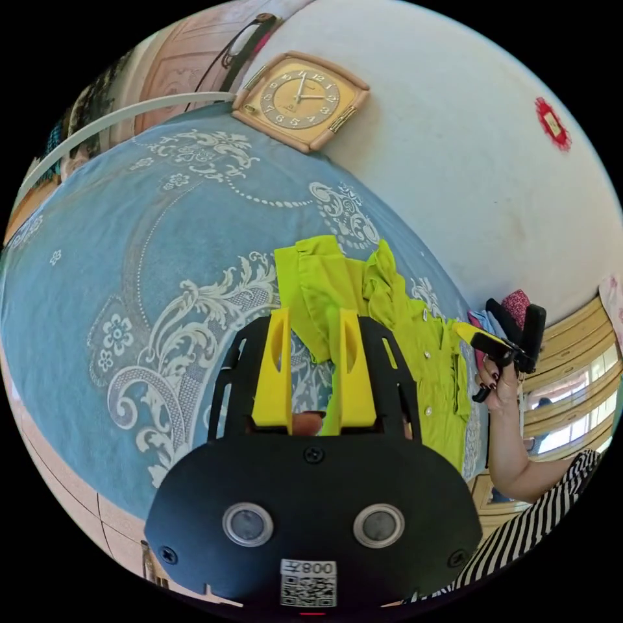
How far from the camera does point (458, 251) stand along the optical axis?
78.8 cm

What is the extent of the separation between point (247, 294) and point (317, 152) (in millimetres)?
752

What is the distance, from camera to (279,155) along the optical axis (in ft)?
1.424

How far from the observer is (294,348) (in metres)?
0.252

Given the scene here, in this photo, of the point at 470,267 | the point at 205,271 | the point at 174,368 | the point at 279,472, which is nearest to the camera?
the point at 279,472

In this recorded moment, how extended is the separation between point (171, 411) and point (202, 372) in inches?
2.29

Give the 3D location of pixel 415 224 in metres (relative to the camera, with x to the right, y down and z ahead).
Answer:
(0.511, -0.464, 0.767)

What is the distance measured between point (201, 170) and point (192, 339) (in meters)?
0.363

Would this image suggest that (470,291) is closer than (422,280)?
No

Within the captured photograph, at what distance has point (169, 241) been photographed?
7.85 inches

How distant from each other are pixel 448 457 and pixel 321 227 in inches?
29.06

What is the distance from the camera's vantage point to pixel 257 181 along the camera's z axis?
13.28 inches

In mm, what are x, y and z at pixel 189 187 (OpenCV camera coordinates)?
(-233, -241, 241)

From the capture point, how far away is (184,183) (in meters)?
0.237

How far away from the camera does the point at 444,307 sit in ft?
2.200

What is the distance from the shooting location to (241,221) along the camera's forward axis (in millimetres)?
278

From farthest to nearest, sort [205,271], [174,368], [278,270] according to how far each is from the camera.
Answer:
1. [278,270]
2. [205,271]
3. [174,368]

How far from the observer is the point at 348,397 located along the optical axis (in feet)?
0.228

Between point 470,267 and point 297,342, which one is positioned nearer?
point 297,342

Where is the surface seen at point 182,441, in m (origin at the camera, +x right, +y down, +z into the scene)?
(-0.139, 0.131, 0.135)

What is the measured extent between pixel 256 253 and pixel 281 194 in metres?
0.202

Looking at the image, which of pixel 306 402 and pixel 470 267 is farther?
pixel 470 267

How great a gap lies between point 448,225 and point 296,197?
805 millimetres
